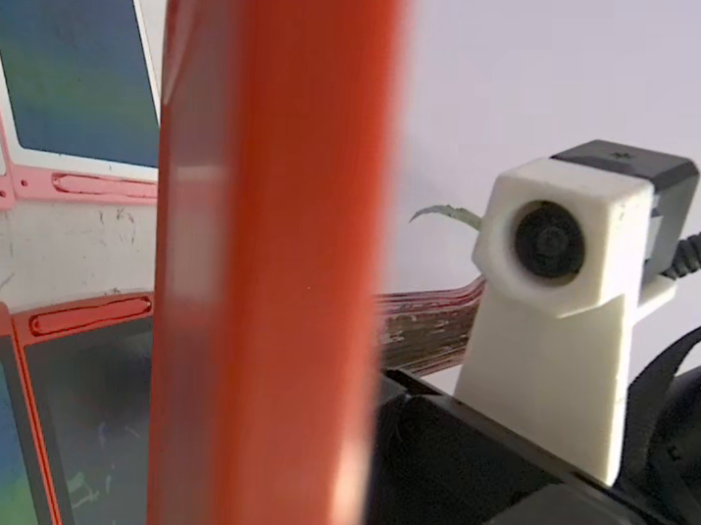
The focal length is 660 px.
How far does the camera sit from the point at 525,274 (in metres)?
0.20

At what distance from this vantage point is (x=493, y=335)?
218mm

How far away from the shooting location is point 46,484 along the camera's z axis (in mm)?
288

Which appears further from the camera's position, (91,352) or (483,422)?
(91,352)

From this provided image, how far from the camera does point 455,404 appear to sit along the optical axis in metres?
0.23

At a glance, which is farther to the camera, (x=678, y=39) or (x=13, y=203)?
(x=678, y=39)

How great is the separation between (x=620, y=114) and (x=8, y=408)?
638mm

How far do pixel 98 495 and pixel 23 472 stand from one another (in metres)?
0.06

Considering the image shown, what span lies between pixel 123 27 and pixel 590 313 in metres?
0.38

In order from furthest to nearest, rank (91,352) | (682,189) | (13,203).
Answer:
1. (91,352)
2. (13,203)
3. (682,189)

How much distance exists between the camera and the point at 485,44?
751mm

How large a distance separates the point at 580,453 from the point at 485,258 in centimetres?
6.0

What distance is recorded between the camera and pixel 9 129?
1.034 ft

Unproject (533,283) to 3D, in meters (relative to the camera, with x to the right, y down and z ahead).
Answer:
(0.047, 0.007, 0.197)

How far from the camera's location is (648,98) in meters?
0.73

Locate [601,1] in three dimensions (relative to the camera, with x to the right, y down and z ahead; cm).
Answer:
(22.2, -22.4, 72.8)

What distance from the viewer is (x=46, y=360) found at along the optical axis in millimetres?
306
